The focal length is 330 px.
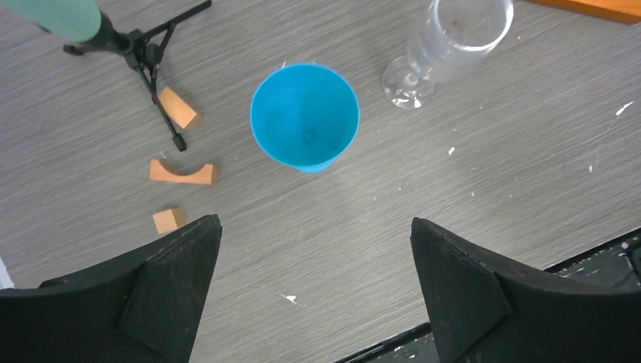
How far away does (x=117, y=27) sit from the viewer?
41.3 cm

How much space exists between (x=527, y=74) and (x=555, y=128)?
80 millimetres

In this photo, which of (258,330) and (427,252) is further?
(258,330)

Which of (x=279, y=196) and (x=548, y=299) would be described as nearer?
(x=548, y=299)

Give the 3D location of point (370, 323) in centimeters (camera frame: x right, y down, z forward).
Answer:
(6.5, 18.1, 41.9)

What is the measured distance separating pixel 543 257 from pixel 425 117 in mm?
238

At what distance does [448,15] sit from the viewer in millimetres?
249

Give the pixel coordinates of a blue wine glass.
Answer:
[305, 117]

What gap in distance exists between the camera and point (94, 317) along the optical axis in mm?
66

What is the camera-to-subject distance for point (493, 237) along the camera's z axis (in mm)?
420

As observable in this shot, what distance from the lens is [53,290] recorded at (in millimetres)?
63

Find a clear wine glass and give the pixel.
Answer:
(446, 45)

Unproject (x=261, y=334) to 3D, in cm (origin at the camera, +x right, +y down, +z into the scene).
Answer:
(-7.6, 19.5, 41.8)

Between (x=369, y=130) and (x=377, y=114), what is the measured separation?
2.3cm

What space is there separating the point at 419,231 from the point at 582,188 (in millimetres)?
413

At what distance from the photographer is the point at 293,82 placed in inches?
11.05

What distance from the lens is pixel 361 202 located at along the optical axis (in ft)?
1.372

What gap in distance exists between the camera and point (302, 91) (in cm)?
30.0
